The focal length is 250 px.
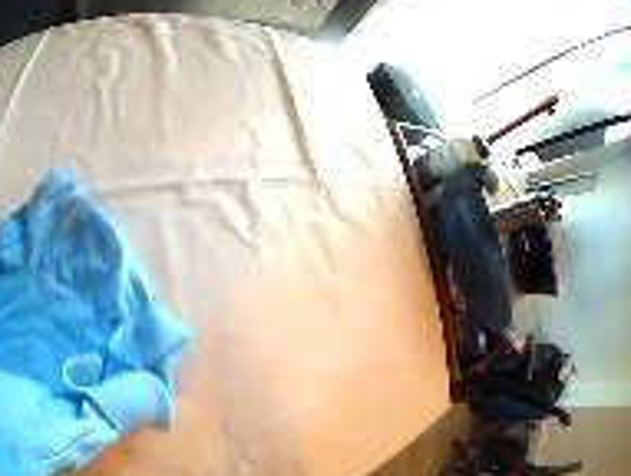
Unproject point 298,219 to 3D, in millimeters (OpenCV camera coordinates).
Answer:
(-22, -25, 339)

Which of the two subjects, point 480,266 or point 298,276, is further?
point 480,266

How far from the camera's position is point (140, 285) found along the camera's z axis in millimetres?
192

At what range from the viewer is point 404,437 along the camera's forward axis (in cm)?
33.6

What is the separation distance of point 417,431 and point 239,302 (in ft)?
1.28

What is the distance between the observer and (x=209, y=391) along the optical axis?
22.0cm

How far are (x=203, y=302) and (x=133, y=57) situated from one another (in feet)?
1.18

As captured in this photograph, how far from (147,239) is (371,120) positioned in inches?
18.72

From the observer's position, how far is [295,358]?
282mm

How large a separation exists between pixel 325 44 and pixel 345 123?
10.47 inches

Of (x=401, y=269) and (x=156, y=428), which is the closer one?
(x=156, y=428)

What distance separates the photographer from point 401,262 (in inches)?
16.94

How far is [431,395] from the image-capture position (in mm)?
395

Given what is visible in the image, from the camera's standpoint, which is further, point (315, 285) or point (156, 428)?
point (315, 285)

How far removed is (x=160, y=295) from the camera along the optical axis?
220 millimetres

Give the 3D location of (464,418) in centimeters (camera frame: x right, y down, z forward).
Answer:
(146.3, 165.6, 186.3)

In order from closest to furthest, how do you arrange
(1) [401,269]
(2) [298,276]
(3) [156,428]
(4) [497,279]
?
1. (3) [156,428]
2. (2) [298,276]
3. (1) [401,269]
4. (4) [497,279]

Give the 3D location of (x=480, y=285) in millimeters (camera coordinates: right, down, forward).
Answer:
(379, 101, 521)

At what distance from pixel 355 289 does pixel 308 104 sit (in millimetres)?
321

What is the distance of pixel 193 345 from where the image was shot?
226mm

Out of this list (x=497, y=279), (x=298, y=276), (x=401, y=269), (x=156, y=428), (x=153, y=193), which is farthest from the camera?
(x=497, y=279)

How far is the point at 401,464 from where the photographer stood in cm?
139.2

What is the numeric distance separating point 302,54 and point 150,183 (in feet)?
1.38
